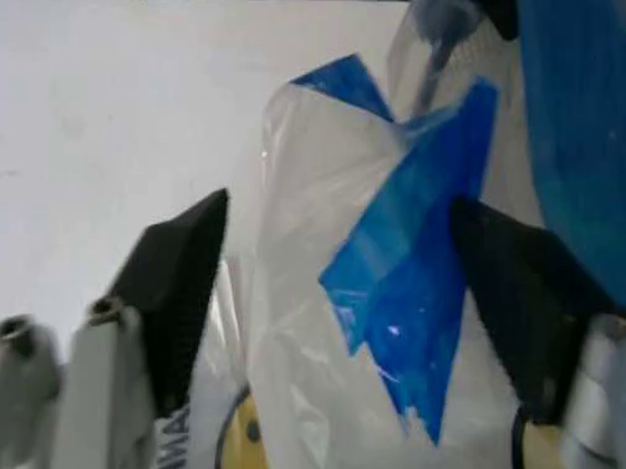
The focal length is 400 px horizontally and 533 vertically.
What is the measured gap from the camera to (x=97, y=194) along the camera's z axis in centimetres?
45.5

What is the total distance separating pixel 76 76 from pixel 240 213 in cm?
26.9

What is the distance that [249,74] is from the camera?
21.68 inches

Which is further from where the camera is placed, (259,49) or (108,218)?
(259,49)

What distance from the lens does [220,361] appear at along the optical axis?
1.259 feet

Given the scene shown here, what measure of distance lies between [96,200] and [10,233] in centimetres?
8.8

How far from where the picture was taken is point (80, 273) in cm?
41.8

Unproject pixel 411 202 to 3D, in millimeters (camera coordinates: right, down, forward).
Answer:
(32, -8, 134)

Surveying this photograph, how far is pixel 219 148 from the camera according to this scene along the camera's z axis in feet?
1.632

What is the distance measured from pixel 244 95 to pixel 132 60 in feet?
0.519

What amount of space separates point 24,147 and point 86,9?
19.3 centimetres

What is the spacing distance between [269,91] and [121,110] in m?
0.190

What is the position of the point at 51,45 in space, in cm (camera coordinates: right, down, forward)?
(-35.3, -19.2, 53.1)

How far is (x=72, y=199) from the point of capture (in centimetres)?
44.9

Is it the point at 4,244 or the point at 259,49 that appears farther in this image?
the point at 259,49

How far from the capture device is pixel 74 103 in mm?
500

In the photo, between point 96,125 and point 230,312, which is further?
point 96,125

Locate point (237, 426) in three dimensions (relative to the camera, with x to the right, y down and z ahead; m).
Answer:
(-0.068, 0.129, 0.366)

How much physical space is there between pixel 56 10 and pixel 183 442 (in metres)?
0.495

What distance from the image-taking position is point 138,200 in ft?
1.502

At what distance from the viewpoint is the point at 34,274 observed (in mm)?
412
